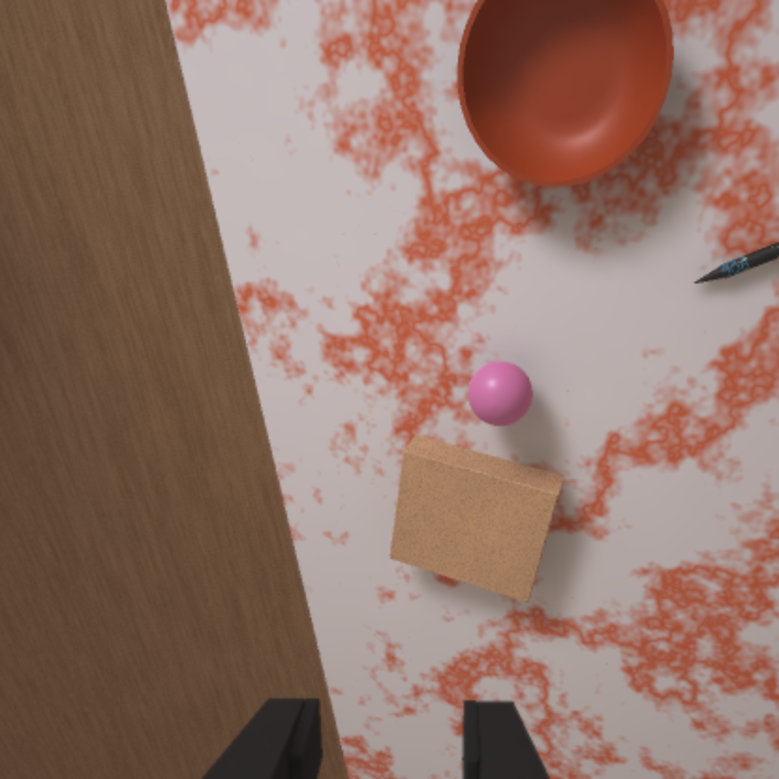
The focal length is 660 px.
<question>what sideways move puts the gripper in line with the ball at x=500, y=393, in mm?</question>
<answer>right: 39 mm</answer>
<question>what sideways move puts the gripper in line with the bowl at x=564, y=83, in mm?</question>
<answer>right: 67 mm</answer>
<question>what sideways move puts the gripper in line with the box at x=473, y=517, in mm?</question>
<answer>right: 25 mm</answer>
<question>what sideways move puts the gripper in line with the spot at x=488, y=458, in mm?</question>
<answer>right: 35 mm</answer>
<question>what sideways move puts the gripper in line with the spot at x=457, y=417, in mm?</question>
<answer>right: 14 mm</answer>
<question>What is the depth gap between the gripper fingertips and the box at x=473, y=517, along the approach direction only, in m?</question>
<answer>0.31 m</answer>
